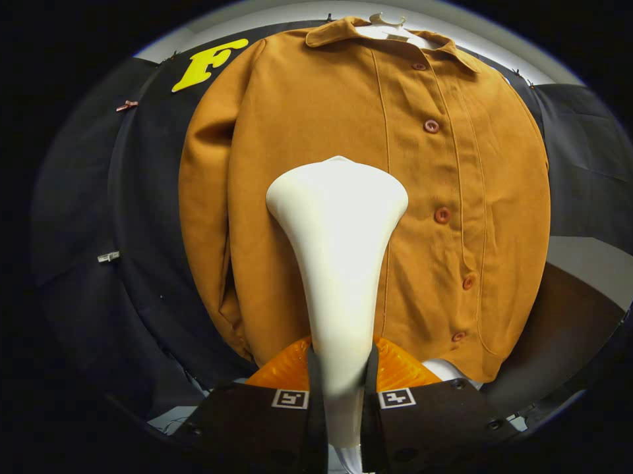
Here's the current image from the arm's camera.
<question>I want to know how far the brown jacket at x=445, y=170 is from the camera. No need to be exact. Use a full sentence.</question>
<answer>Along the camera's viewing axis, the brown jacket at x=445, y=170 is 158 millimetres out.</answer>
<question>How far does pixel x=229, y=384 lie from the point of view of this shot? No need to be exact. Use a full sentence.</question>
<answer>Relative to the camera, pixel x=229, y=384 sits at a depth of 67 millimetres.</answer>
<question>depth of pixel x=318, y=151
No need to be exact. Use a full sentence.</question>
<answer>The distance from the camera to pixel x=318, y=151 comes out to 162 millimetres.</answer>
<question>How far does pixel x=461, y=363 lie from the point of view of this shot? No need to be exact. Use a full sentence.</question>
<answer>Pixel x=461, y=363 appears at a camera distance of 174 millimetres.</answer>
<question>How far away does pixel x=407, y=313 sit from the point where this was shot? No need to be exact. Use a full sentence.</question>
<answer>Pixel x=407, y=313 sits 175 millimetres from the camera.</answer>
